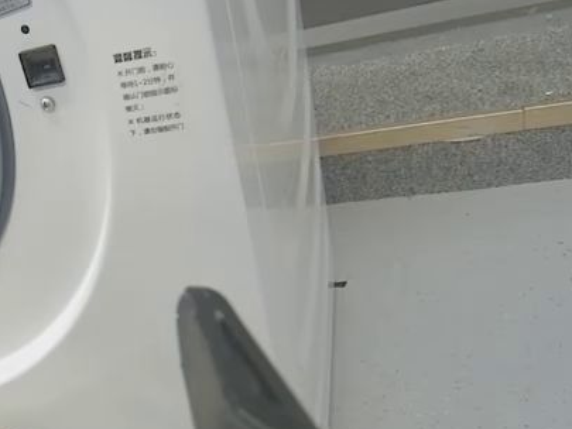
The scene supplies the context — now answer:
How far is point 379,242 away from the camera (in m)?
1.022

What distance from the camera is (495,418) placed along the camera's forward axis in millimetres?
749

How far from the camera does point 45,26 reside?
1.183 ft

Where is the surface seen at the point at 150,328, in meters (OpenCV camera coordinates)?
(-0.083, 0.073, 0.442)

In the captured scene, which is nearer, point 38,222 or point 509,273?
point 38,222

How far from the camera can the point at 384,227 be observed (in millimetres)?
1051

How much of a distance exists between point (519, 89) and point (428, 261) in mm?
292

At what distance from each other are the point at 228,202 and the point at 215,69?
75 millimetres

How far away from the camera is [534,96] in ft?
3.509

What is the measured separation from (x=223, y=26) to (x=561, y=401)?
1.813 ft

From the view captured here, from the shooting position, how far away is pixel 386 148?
1.080m

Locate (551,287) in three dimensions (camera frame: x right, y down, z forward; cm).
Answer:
(27.8, 8.0, 90.3)

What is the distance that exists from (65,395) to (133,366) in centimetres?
6.5

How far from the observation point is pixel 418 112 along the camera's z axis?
1087 mm

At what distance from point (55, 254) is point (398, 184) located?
731mm

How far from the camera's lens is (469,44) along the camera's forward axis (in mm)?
1265

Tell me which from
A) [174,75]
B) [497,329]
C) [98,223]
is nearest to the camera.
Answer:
[174,75]

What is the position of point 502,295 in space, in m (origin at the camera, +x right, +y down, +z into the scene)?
(0.229, 0.091, 0.903)

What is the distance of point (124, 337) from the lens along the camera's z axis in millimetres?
447

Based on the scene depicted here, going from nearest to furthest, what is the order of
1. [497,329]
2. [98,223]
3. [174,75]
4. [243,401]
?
[243,401]
[174,75]
[98,223]
[497,329]

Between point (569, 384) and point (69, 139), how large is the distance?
1.898ft

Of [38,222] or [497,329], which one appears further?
[497,329]
